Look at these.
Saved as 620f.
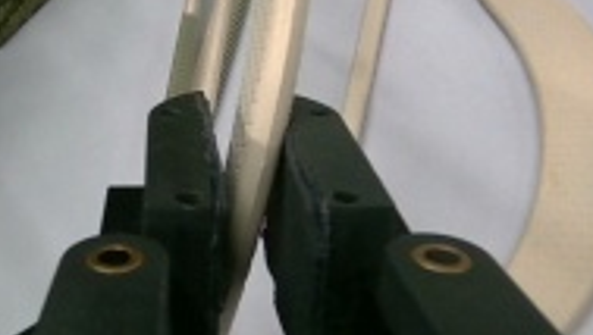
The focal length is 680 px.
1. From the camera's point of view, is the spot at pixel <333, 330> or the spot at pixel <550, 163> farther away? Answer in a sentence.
The spot at pixel <550, 163> is the farther one.
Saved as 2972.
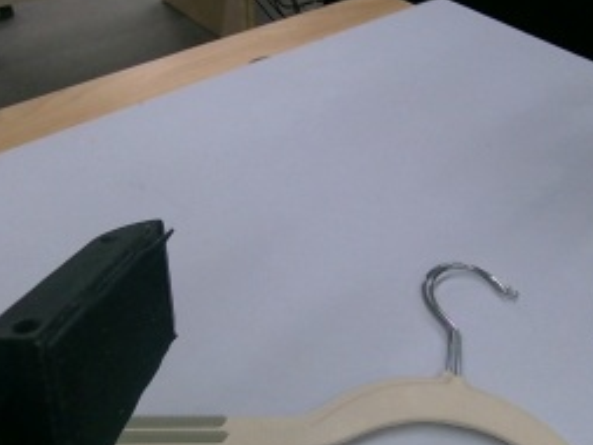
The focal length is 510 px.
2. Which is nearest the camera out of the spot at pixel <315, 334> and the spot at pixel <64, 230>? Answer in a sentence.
The spot at pixel <315, 334> sits closer.
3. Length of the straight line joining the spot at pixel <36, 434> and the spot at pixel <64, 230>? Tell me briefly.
Approximately 11.3 inches.
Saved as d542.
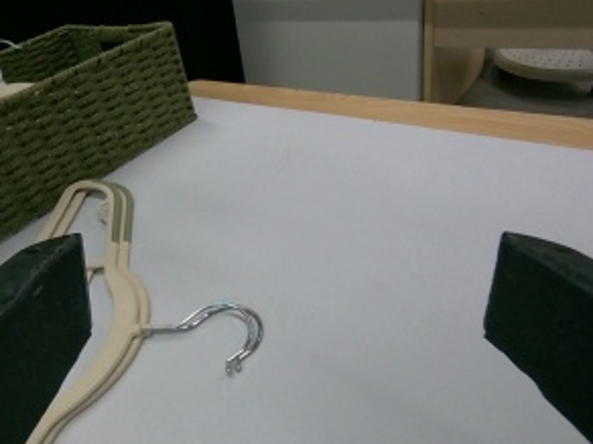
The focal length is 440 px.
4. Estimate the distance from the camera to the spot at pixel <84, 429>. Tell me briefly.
Estimated at 9.5 inches.
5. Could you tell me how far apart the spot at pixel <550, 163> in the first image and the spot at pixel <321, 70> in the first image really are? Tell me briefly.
Just about 2.9 inches.
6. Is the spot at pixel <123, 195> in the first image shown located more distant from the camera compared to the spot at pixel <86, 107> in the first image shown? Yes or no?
No
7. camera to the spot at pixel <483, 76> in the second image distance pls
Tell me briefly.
18.5 inches or so.
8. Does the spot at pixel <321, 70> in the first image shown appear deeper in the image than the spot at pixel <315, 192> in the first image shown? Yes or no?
Yes
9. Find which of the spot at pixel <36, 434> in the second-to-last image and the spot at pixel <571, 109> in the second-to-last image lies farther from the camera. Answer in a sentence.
The spot at pixel <571, 109> in the second-to-last image is deeper.
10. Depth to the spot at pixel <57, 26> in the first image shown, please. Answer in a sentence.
I'd estimate 11.1 inches.
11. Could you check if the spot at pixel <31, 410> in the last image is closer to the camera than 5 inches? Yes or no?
Yes
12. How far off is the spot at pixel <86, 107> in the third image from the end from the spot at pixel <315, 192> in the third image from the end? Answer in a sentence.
My estimate is 7.3 inches.
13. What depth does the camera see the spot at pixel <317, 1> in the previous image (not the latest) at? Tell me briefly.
Depth: 75.2 inches.
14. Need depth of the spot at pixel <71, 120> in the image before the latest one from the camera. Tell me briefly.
Roughly 17.6 inches from the viewpoint.
